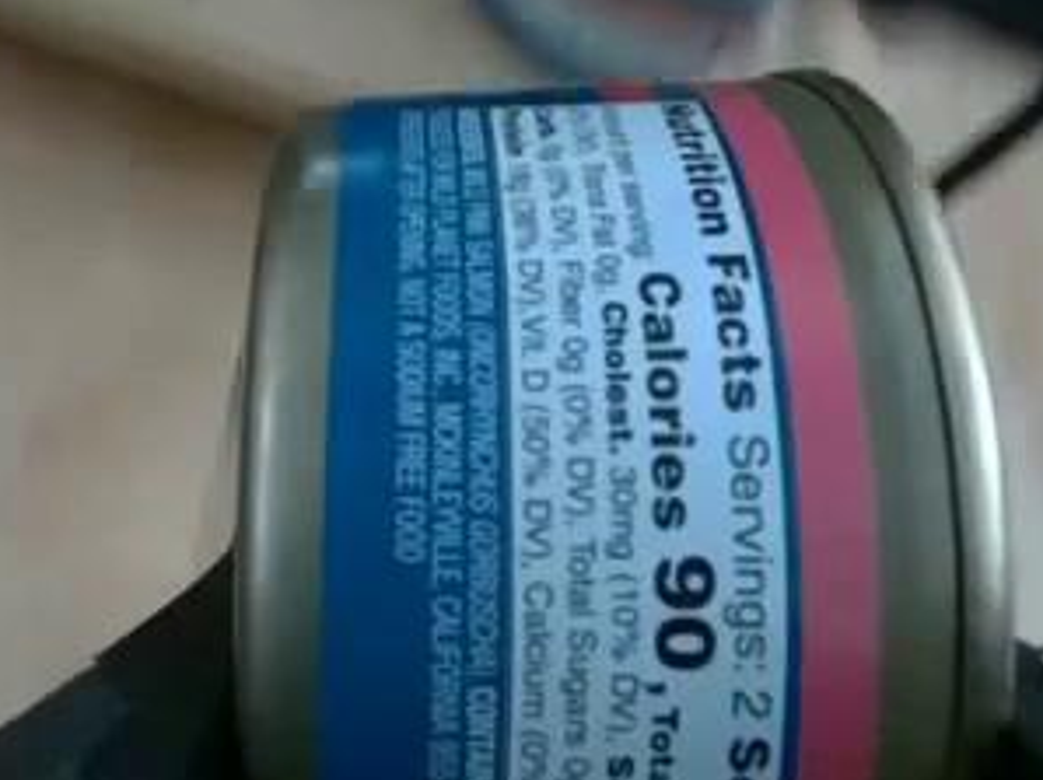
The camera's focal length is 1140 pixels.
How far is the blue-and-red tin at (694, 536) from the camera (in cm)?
7.0
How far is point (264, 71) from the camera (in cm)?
28.6
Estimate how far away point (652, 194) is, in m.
0.08
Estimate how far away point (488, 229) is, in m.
0.08
